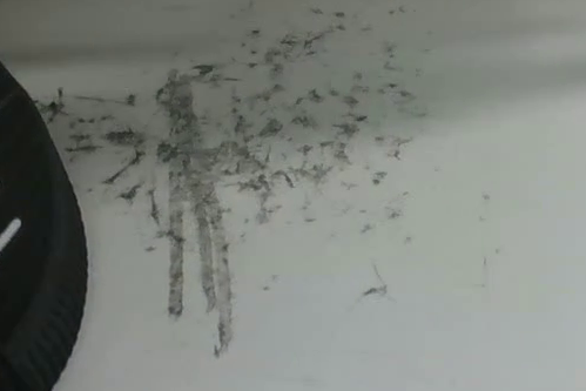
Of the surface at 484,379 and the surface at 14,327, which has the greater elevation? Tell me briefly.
The surface at 14,327 is higher.

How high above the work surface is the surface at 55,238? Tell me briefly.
Its height is 2.7 cm.

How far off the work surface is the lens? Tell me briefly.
The camera is at 22.4 cm.

